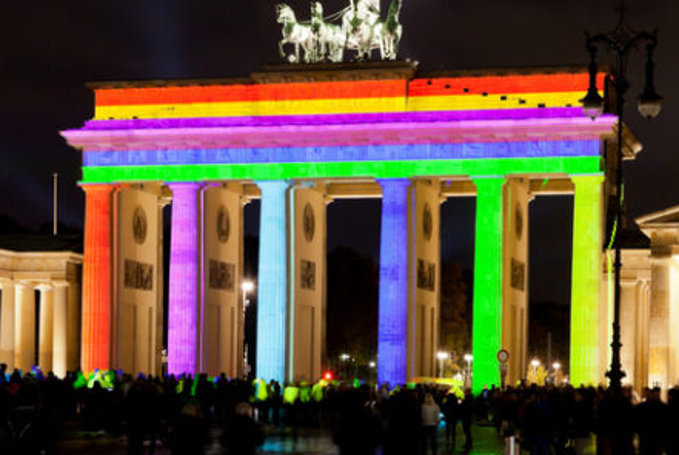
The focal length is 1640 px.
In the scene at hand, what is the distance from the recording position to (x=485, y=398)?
63.7 meters

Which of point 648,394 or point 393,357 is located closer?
point 648,394

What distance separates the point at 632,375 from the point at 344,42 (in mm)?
20518

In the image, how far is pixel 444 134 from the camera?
70.3 meters

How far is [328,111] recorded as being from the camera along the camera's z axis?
236 ft

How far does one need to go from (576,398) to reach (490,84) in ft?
136

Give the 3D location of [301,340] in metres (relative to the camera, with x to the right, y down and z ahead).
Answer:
(-1.75, 5.11, 74.65)

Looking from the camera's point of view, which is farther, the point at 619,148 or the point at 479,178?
the point at 479,178

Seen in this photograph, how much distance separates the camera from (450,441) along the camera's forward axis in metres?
43.7

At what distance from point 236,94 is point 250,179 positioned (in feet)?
12.5

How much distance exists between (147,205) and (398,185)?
1362cm

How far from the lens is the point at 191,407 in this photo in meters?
21.2

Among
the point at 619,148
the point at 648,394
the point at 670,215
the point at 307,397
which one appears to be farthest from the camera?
the point at 670,215

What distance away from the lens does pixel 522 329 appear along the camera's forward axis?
7556cm

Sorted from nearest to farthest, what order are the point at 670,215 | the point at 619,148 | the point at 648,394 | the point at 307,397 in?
the point at 648,394
the point at 619,148
the point at 307,397
the point at 670,215

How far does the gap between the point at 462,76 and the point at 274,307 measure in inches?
520

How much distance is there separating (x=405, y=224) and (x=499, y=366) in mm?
7681

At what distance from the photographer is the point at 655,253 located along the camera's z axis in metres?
66.6

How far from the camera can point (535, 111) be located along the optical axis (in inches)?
2726

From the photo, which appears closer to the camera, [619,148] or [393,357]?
[619,148]

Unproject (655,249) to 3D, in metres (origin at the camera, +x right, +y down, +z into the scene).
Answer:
(12.77, 0.87, 66.63)

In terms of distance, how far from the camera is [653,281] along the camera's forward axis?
6716cm

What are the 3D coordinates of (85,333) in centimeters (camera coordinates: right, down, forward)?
(-1157, 484, 7457)
